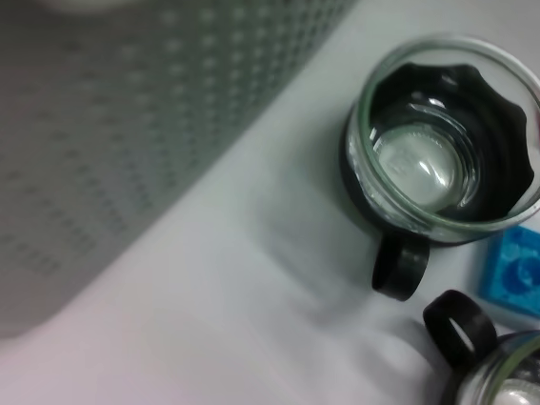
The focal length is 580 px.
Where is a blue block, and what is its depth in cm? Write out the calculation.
Position in the image: (530, 273)
Edges: (519, 313), (537, 232)
Apparent size = sqrt((537 - 519)^2 + (313 - 232)^2) = 83 px
Real size ≈ 3.4 cm
Depth = focal length * real size / apparent size = 580 * 3.4 / 83 = 23.8 cm
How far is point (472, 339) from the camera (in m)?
0.20
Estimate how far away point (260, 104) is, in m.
0.22
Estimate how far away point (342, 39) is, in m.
0.27
